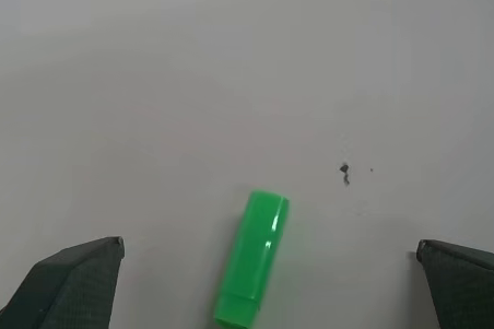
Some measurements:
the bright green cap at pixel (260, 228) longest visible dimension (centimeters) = 3.4
